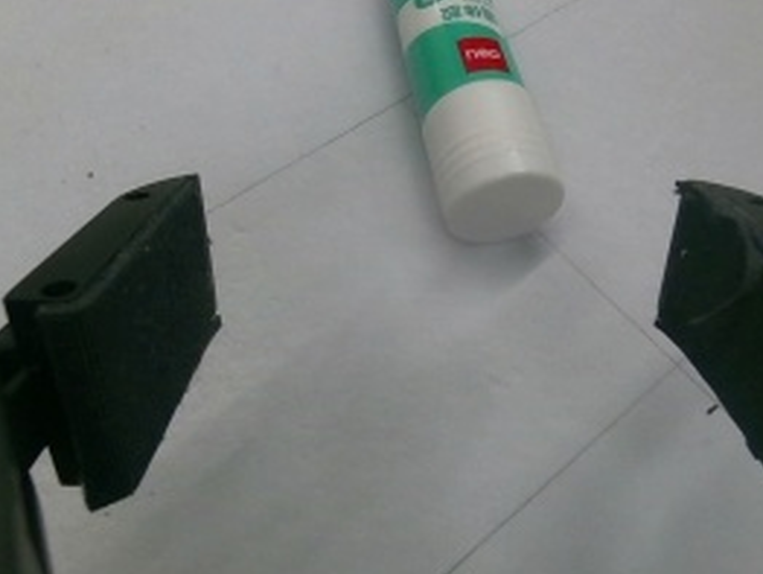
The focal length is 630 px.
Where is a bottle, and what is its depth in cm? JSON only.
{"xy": [484, 135], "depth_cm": 12.8}
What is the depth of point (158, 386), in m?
0.089
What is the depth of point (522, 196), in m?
0.129
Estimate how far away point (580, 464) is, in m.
0.119
